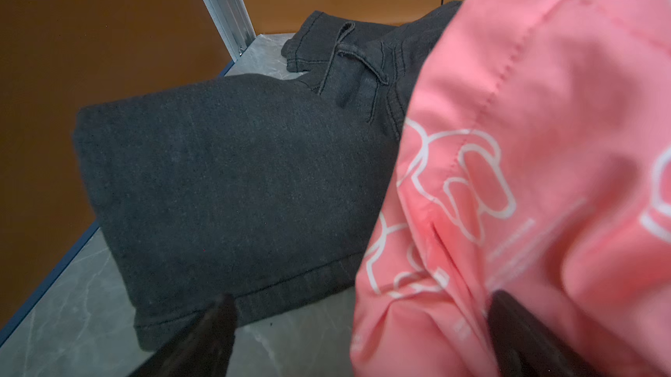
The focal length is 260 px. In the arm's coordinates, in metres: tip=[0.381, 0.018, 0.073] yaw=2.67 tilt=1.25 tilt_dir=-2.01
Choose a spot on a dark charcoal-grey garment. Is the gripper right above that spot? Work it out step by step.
Dark charcoal-grey garment: pixel (237, 171)
Going straight down, the gripper lands at: (365, 313)
Offset right in the picture ~ -0.075 m
Offset up in the picture ~ 0.074 m
Picture right, in the arm's axes = (cos(yaw), sin(yaw)) = (cos(2.67), sin(2.67)) = (-0.891, 0.454)
Picture up, in the arm's axes = (-sin(yaw), cos(yaw)) = (-0.454, -0.891)
Move = offset right * picture right + offset up * picture up = -0.075 * (-0.891, 0.454) + 0.074 * (-0.454, -0.891) = (0.033, -0.100) m
Target = tip + move = (0.381, 0.018) + (0.033, -0.100) = (0.414, -0.082) m
Length of the move = sqrt(0.033**2 + (-0.100)**2) = 0.105 m
Lined up (within 0.02 m)? 0.105 >= 0.02, so no
